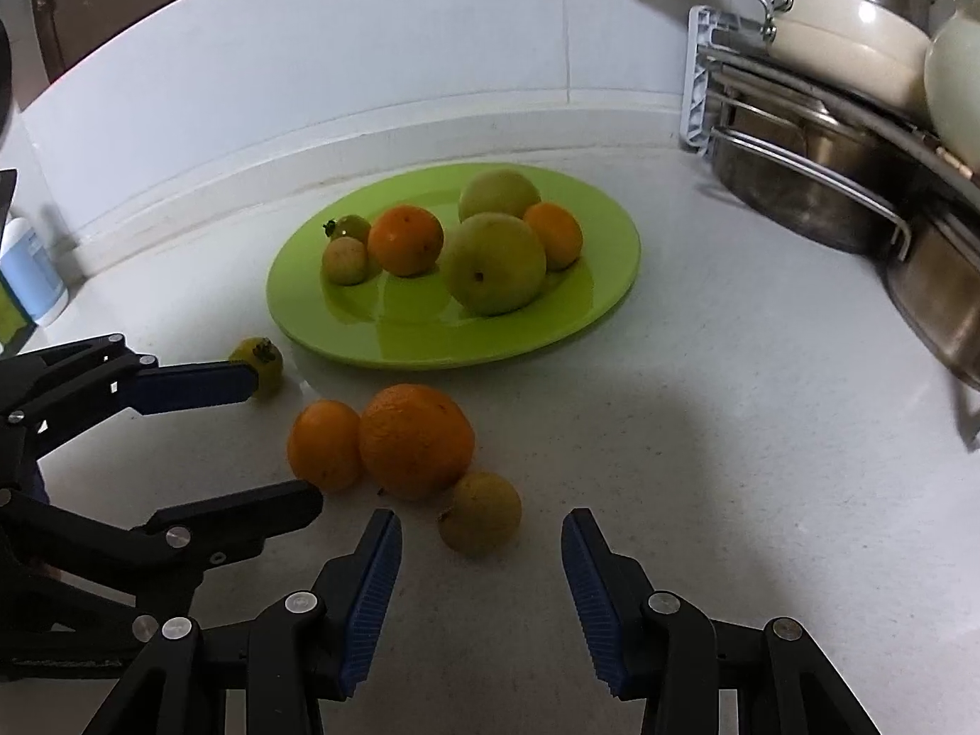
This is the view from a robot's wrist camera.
If the image were flipped vertically, which would be further left, the large orange seen at [417, 440] or the small yellow-green fruit seen at [260, 353]? -> the small yellow-green fruit
Which horizontal direction in the camera image points from the small yellow-green fruit seen at [260, 353] toward the large orange seen at [417, 440]: right or left? -> right
